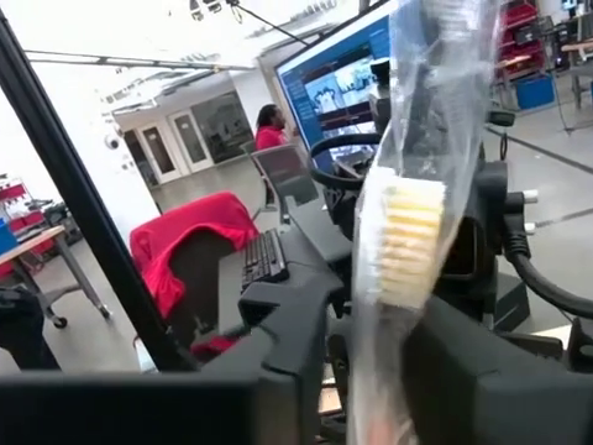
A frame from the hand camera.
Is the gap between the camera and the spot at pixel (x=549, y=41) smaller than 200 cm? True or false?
False.

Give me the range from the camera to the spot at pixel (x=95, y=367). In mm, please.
Roughly 2919 mm.

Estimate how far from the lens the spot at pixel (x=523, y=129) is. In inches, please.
Roughly 197.7 in.

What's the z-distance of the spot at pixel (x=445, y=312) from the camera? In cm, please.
Roughly 8.0 cm.

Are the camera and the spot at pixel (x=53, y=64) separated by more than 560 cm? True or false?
False.

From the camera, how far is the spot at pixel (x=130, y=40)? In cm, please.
Roughly 430.0 cm.

